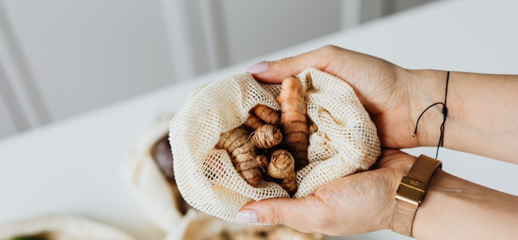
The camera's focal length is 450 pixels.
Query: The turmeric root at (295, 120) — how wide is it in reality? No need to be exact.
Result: Something like 18mm.
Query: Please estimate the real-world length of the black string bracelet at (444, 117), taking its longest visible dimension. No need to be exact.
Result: Probably 70mm.
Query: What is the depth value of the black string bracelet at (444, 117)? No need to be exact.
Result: I'd estimate 348mm.
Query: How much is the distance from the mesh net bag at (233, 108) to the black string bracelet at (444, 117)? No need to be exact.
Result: 162mm
